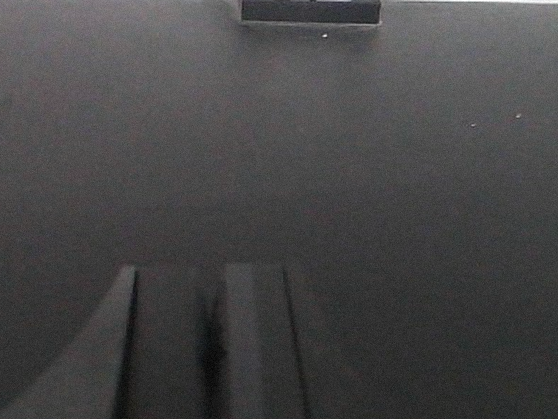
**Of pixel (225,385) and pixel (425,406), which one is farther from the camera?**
pixel (425,406)

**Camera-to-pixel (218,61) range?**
approximately 24.9 inches

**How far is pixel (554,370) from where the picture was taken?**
approximately 13.6 inches

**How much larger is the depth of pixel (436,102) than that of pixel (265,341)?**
approximately 19.4 inches

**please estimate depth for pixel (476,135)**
approximately 21.3 inches

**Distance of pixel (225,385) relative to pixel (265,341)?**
approximately 0.4 inches

